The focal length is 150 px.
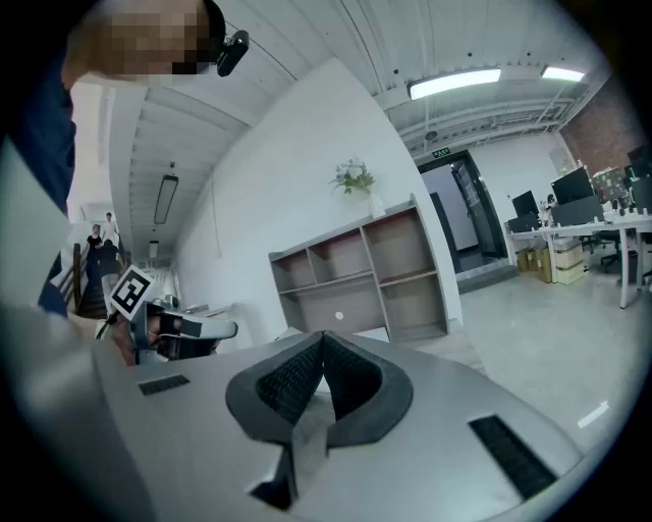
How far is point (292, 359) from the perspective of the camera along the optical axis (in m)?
0.073

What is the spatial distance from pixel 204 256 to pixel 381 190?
8.074 ft

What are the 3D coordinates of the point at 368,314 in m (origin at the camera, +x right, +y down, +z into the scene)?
(0.232, 0.308, 0.804)

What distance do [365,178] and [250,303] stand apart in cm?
140.3

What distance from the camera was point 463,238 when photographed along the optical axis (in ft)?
7.908

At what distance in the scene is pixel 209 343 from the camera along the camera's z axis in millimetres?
175

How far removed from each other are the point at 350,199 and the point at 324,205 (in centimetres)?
17.0

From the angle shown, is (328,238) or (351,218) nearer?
(328,238)

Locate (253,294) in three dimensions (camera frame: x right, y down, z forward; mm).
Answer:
(-672, 325, 1318)

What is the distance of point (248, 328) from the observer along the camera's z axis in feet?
4.682

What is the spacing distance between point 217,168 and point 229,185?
24.63 inches

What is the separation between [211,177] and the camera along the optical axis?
180.3cm

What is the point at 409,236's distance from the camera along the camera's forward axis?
0.680 m

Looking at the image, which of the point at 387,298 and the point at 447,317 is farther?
the point at 387,298

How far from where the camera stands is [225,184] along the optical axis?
1.547 metres

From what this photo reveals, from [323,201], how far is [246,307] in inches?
49.37

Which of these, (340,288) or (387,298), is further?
(340,288)

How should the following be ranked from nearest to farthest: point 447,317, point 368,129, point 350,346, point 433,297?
point 350,346, point 447,317, point 433,297, point 368,129

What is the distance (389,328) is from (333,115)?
52.00 inches

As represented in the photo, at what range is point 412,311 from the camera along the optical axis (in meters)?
0.688

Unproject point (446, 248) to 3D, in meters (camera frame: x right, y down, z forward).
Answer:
(0.553, -0.048, 0.598)

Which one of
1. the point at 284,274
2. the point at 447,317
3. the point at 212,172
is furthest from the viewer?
the point at 212,172

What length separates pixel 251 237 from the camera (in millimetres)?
1282
